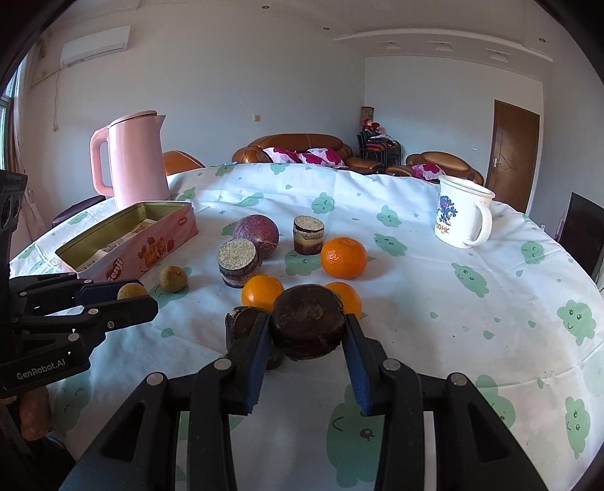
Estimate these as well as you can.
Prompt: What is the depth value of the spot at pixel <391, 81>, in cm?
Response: It's roughly 321.9 centimeters from the lens.

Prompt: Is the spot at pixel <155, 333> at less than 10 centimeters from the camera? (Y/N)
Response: N

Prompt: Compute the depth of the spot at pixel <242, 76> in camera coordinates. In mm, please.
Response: Roughly 2155 millimeters from the viewpoint.

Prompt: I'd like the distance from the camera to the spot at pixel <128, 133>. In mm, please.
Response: The spot at pixel <128, 133> sits about 314 millimeters away.

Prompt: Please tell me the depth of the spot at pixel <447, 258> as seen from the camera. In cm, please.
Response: Maybe 27.0 centimeters.

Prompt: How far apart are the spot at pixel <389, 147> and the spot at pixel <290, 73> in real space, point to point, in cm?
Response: That's roughly 206.1 centimeters.

